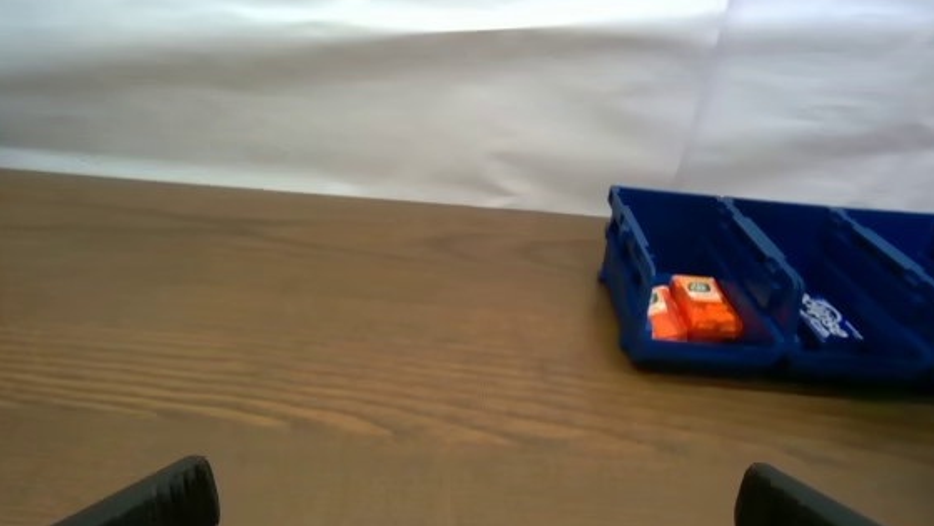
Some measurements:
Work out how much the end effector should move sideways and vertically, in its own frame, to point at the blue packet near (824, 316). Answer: 25.9 centimetres right; 12.6 centimetres down
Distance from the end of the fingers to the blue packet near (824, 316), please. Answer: around 42.5 centimetres
